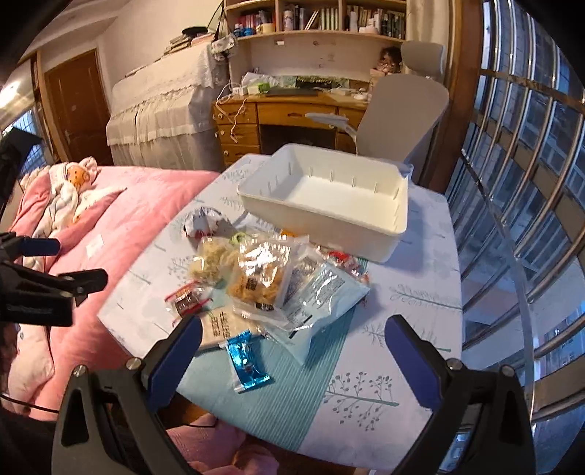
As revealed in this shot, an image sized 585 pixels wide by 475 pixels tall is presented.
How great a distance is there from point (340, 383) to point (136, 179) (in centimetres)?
122.0

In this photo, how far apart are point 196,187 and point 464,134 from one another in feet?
3.57

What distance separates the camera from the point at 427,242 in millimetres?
417

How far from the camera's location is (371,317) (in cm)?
32.0

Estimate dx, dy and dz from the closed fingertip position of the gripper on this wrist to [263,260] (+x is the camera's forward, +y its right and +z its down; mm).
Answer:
(166, -41, -24)

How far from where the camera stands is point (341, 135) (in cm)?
110.3

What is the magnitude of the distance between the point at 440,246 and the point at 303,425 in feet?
1.40

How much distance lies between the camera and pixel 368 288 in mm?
304

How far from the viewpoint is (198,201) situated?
0.53 meters

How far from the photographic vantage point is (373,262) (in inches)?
15.24

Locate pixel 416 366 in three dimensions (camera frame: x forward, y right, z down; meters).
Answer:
(0.076, 0.052, 0.049)

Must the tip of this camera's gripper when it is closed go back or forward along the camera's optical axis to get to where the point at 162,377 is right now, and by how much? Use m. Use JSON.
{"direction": "back", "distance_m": 0.062}

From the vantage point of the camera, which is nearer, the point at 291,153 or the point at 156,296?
the point at 156,296

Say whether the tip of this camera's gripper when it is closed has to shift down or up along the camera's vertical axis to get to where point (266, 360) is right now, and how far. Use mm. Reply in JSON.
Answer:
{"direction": "down", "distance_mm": 114}

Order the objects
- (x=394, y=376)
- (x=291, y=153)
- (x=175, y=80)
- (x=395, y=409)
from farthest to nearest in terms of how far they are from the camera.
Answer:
(x=175, y=80) > (x=291, y=153) > (x=394, y=376) > (x=395, y=409)

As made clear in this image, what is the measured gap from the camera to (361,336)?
30.1 cm

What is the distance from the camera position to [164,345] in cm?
8.0

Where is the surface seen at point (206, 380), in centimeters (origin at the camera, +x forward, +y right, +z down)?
(25.9, -12.2, 18.0)

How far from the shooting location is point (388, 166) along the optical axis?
465 millimetres

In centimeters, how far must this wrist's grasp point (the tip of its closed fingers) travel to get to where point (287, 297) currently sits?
17.2

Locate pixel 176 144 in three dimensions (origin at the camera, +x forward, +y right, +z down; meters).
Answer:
(1.396, -0.895, -0.817)

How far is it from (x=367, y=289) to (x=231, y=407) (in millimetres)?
249

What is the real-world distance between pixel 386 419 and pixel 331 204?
43.5 cm

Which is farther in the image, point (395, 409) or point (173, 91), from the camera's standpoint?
point (173, 91)

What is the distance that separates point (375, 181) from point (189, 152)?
1.45 meters

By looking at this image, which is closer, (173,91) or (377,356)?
(377,356)

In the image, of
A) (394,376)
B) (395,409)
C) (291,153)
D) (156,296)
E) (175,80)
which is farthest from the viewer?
(175,80)
